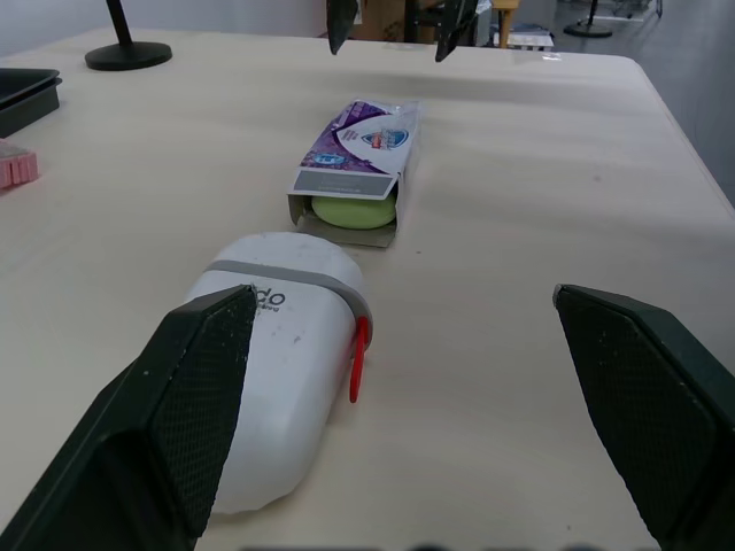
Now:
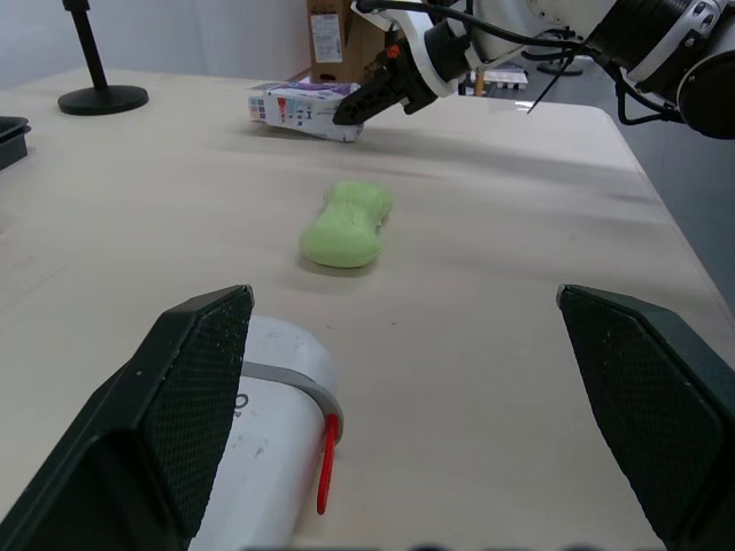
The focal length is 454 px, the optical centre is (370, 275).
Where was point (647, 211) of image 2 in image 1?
[676, 154]
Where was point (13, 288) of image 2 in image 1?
[55, 221]
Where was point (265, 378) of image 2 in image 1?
[299, 281]
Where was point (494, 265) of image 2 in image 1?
[518, 202]
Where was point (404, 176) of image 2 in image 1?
[428, 122]
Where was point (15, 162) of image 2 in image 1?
[49, 113]
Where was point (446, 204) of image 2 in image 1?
[470, 148]
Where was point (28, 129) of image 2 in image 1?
[59, 80]
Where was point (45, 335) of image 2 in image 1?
[88, 260]
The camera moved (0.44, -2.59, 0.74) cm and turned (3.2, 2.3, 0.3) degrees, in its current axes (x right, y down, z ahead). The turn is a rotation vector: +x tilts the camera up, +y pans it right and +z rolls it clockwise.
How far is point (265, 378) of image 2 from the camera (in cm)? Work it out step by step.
Match in image 1: (299, 281)
Lens distortion: small
With the camera's turn undone = (299, 281) rotated by (-3.2, -2.3, -0.3) degrees = (280, 307)
Parallax in y = 307 - 378 = -71 px
Pixels from centre = 307 - 275 = 32 px
Depth = (focal length * move down - pixels from centre * move ahead) / parallax = (454 * (-2.59) - 32 * 0.74) / (-71) = (-1175.86 - 23.68) / (-71) = -1199.54 / (-71) = 16.9 cm
